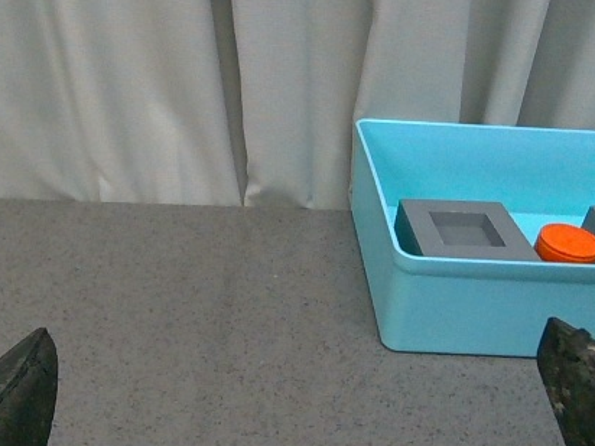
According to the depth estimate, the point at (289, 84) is 565 mm from the camera.
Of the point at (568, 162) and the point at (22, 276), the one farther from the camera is the point at (568, 162).
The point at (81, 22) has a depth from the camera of 533 mm.
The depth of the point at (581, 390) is 92 mm.
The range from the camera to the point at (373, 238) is 510 mm.
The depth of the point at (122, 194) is 634 mm.
